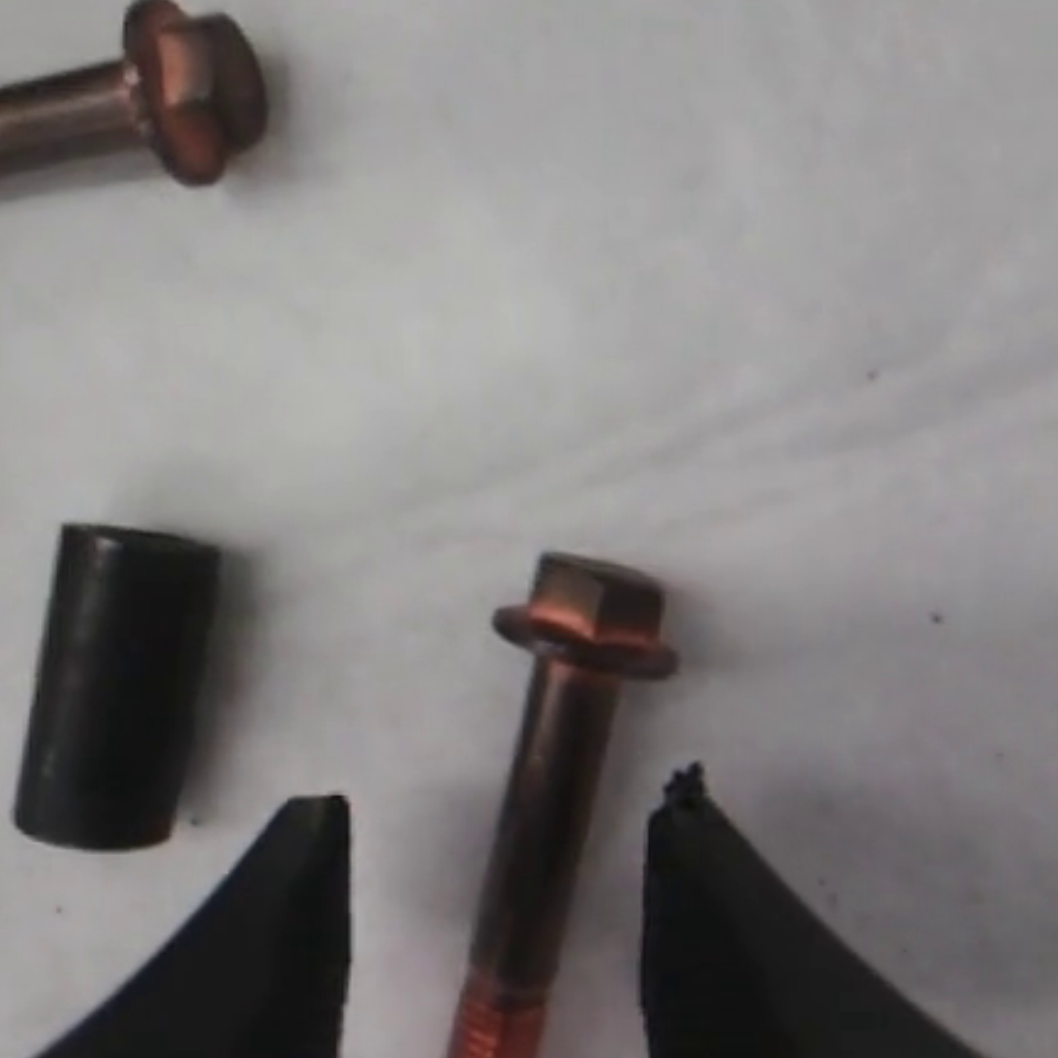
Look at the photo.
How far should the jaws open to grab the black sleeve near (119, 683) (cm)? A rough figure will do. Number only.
2

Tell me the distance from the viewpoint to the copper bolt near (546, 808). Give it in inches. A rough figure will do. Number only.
5

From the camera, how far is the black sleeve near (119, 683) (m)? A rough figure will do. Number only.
0.13

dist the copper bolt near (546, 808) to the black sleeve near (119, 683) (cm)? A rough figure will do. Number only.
5

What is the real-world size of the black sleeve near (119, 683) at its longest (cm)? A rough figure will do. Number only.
4

